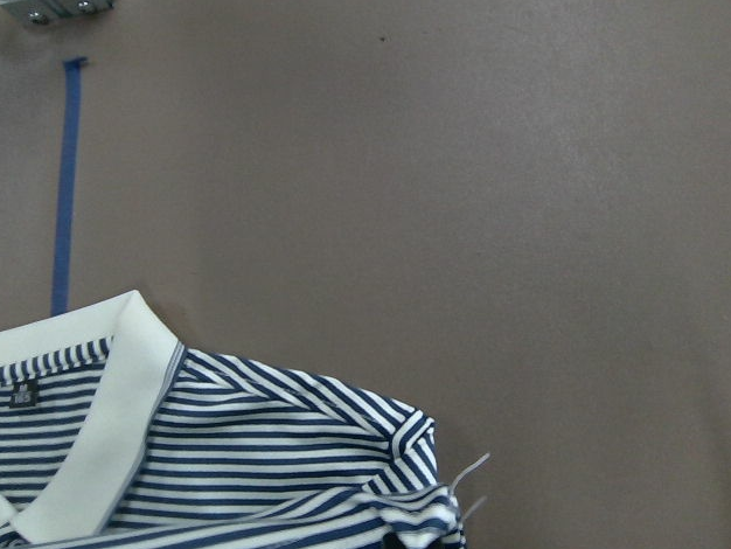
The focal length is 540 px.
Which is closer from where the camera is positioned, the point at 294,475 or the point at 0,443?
the point at 294,475

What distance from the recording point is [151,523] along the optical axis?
0.255 m

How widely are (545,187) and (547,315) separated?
0.202ft

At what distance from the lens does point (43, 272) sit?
29.7cm

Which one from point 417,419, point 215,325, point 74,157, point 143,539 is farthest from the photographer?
point 74,157

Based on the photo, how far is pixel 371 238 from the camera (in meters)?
0.267

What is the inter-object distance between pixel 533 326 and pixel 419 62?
0.483ft

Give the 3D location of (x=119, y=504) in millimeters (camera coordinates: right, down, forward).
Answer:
(-118, 111, 260)

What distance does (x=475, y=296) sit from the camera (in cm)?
25.2

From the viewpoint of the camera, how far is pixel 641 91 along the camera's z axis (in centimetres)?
25.8

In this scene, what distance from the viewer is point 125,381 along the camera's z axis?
0.888ft

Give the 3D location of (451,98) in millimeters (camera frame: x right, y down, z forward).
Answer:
(44, -90, 275)

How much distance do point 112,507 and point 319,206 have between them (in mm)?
177

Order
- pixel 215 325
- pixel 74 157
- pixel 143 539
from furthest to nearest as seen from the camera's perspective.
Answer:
1. pixel 74 157
2. pixel 215 325
3. pixel 143 539

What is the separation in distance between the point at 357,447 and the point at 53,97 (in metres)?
0.269

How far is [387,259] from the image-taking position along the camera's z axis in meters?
0.264

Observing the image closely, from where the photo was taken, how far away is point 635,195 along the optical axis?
24.8 centimetres

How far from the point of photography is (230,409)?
0.838 ft

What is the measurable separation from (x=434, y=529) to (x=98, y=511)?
174mm

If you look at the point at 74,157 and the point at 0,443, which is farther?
the point at 74,157

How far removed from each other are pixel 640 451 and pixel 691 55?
0.186 m

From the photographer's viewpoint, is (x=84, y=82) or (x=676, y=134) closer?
(x=676, y=134)

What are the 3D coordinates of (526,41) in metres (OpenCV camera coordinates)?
(0.081, -0.118, 0.274)
